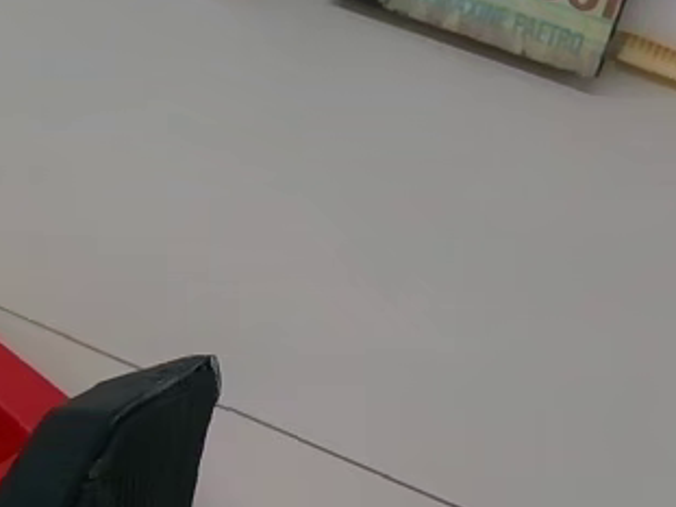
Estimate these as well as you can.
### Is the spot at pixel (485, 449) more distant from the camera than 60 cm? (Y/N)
N.

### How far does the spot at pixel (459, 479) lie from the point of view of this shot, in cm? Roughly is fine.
Close to 27 cm.

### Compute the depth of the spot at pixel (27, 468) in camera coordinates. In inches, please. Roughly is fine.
Around 3 in.

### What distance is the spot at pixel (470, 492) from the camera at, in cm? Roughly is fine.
27 cm.

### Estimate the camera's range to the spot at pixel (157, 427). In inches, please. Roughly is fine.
About 3 in from the camera.

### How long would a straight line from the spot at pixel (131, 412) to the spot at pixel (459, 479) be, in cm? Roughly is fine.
Roughly 21 cm.

